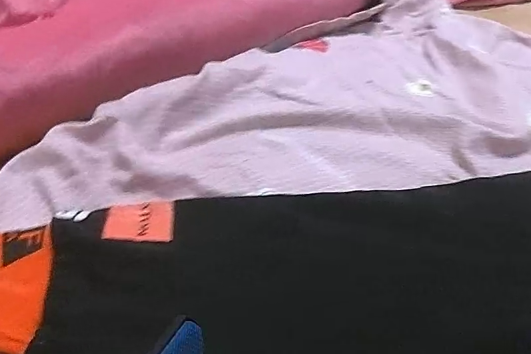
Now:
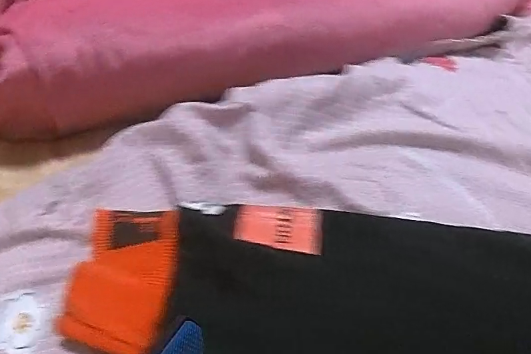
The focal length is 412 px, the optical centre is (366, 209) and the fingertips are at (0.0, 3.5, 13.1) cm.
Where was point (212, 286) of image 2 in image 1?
[84, 282]
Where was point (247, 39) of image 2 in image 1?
[111, 56]
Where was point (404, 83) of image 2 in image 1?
[266, 70]
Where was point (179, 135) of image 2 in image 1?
[54, 155]
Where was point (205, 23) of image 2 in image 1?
[72, 49]
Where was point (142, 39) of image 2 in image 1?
[17, 75]
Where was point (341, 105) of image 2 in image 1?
[200, 101]
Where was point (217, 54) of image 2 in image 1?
[84, 75]
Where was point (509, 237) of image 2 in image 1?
[362, 196]
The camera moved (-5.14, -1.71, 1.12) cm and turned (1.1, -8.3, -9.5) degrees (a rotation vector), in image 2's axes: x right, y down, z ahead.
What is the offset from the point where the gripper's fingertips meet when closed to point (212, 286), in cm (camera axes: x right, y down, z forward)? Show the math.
Match in image 1: (84, 282)
Lens distortion: too large to triangulate
Depth by eye ≈ 18.2 cm
Right of the camera ≈ -7.3 cm
Down from the camera ≈ 3.6 cm
Offset = (right, down, depth) − fingertips = (-7.3, 3.6, 18.2) − (0.0, 3.5, 13.1) = (-7.3, 0.1, 5.1) cm
Between the fingers? no
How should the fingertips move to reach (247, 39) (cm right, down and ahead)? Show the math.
Match in image 1: (111, 56)
Lens distortion: too large to triangulate
Depth by eye ≈ 28.3 cm
Right of the camera ≈ -8.9 cm
Down from the camera ≈ -12.9 cm
Offset = (right, down, depth) − fingertips = (-8.9, -12.9, 28.3) − (0.0, 3.5, 13.1) = (-8.9, -16.4, 15.2) cm
Between the fingers? no
